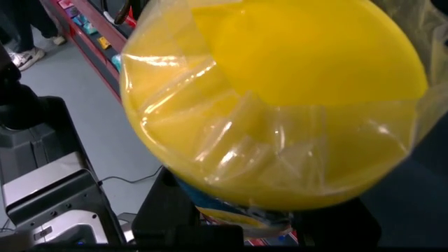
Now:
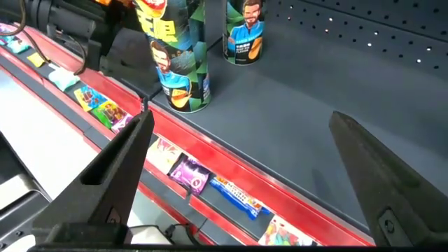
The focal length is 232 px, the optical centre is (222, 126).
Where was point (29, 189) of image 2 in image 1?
[80, 167]
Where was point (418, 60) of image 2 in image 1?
out of view
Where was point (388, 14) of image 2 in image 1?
out of view
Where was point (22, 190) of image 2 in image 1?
[75, 167]
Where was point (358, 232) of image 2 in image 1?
out of view
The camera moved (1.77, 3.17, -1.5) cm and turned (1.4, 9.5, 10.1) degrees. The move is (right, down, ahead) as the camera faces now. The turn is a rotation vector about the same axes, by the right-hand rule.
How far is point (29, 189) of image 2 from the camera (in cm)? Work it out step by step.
Same point in image 1: (80, 167)
Lens distortion: small
Without the rotation = (80, 167) rotated by (-1.4, -9.5, -10.1) degrees = (31, 210)
Shift in y = 210 - 189 = 21 px
Pixels from centre = 210 - 126 = 84 px
Depth = (focal length · move down - pixels from centre · move ahead) / shift = (232 · 3.17 - 84 · (-1.5)) / 21 = (735.44 - (-126)) / 21 = 861.44 / 21 = 41.0 cm
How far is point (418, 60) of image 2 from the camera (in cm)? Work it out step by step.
Same point in image 1: out of view, so can't triangulate
Depth ≈ 36.3 cm
